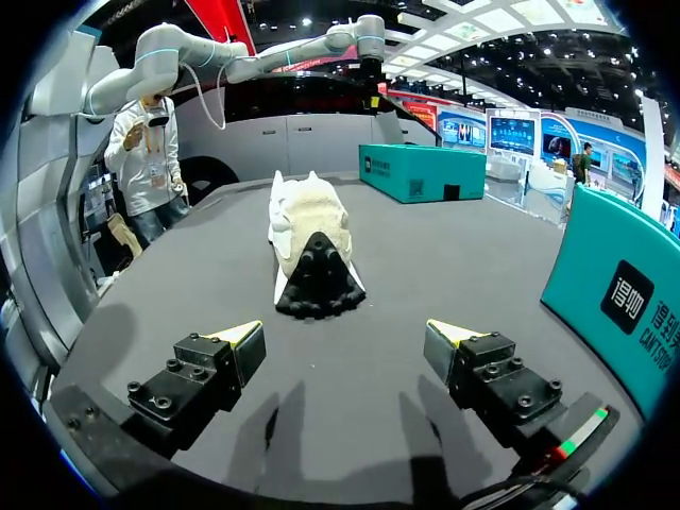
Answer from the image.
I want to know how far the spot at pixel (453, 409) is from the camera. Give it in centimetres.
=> 11.1 centimetres
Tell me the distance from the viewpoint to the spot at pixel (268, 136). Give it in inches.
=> 89.9 inches
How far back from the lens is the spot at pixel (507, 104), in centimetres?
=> 473.9 centimetres
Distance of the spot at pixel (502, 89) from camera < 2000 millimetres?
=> nope
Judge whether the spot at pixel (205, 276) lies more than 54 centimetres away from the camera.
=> nope
